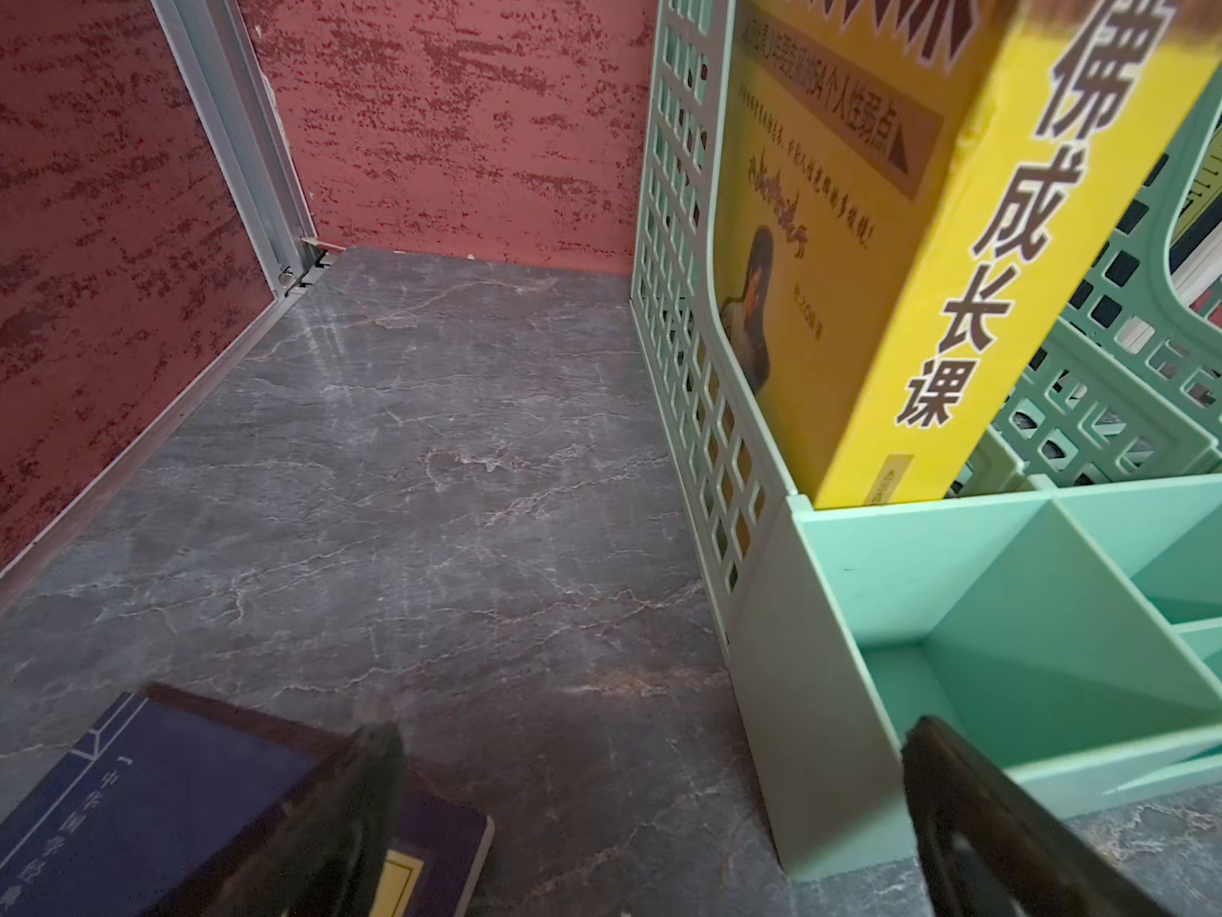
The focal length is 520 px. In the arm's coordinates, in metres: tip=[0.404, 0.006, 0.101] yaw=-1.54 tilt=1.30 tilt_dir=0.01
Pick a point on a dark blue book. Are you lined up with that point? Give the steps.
Dark blue book: at (168, 776)
Spot straight below the gripper: (620, 869)
Gap right in the image ~ -0.137 m
Gap up in the image ~ 0.017 m
Image right, in the arm's axes = (cos(yaw), sin(yaw)) = (cos(-1.54), sin(-1.54)) = (0.031, -1.000)
Image up, in the arm's axes = (-sin(yaw), cos(yaw)) = (1.000, 0.031)
Move = gap right * image right + gap up * image up = -0.137 * (0.031, -1.000) + 0.017 * (1.000, 0.031) = (0.013, 0.138) m
Target = tip + move = (0.404, 0.006) + (0.013, 0.138) = (0.417, 0.144) m
Length of the move = sqrt(0.013**2 + 0.138**2) = 0.139 m
Lined up (within 0.02 m)? 0.139 >= 0.02, so no
